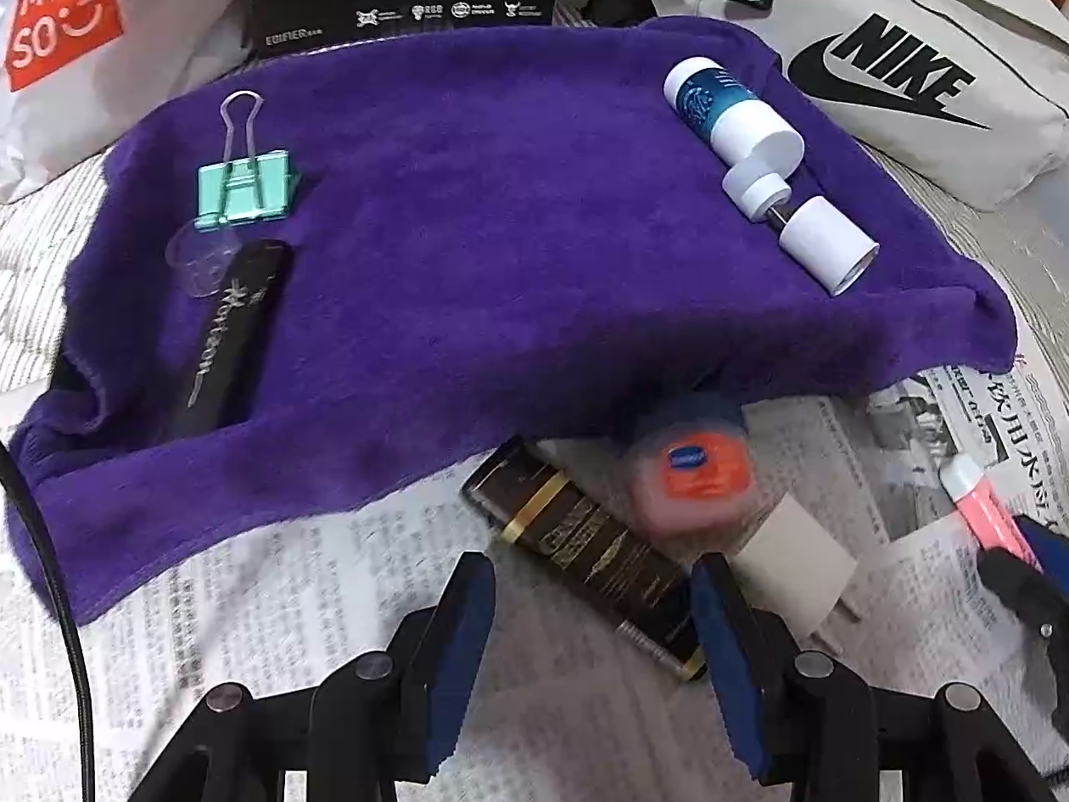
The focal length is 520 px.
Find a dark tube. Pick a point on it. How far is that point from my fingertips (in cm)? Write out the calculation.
Where the fingertips would meet: at (592, 569), depth ≈ 13.1 cm
Dark tube: at (593, 553), depth ≈ 12.5 cm
Forward = object depth - fingertip depth = 12.5 - 13.1 = -0.6 cm
Right of the fingertips ≈ 0.0 cm
Down from the fingertips ≈ -0.6 cm
Straight-line distance = √(forward² + right² + down²) = √((-0.6)² + 0.0² + (-0.6)²) = 0.8 cm
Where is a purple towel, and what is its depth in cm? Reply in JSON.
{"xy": [474, 218], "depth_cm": 17.6}
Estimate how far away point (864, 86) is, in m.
0.240
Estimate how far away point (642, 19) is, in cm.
30.7
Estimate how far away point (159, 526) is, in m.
0.097
